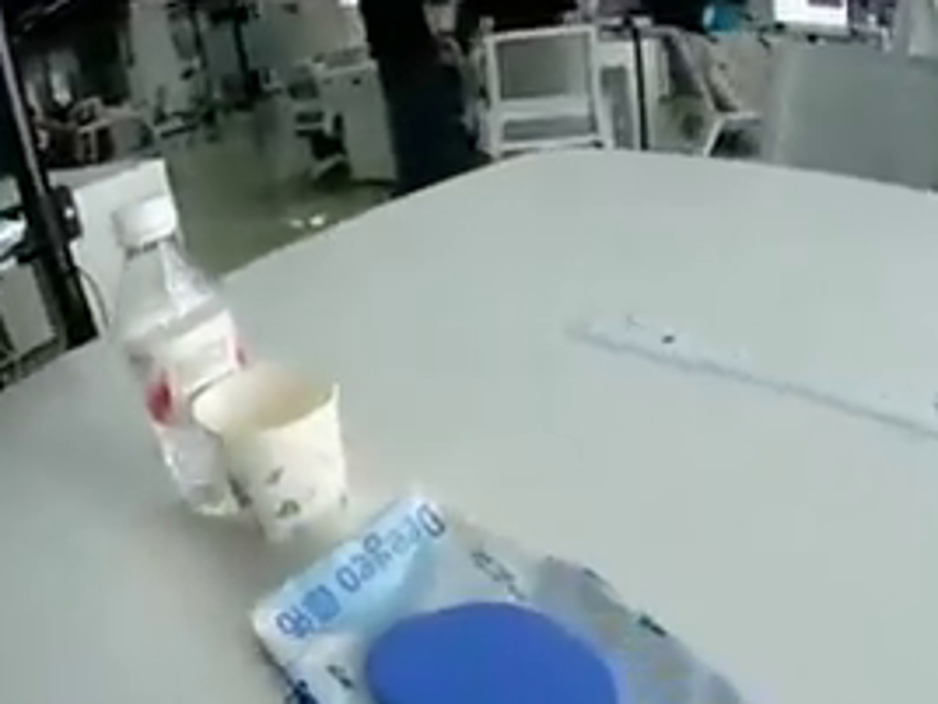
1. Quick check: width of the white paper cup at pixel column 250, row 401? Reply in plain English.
For the white paper cup at pixel column 250, row 401, the width is 5.6 cm.
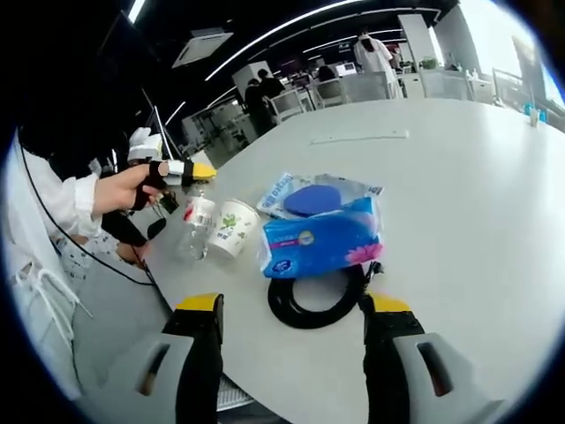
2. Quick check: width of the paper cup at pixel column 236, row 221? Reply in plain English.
For the paper cup at pixel column 236, row 221, the width is 5.9 cm.
